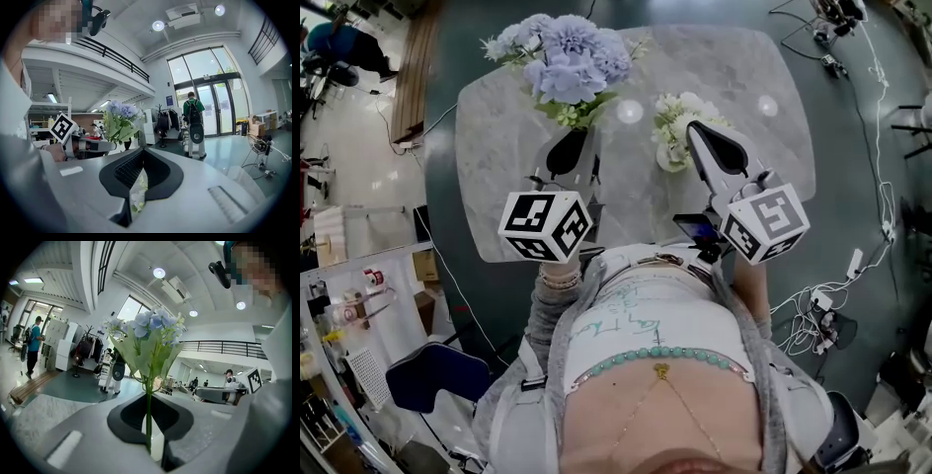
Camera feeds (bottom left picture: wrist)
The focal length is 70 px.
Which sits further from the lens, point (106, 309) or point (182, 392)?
point (182, 392)
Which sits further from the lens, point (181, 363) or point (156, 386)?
point (181, 363)
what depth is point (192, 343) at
roughly 4.25 metres
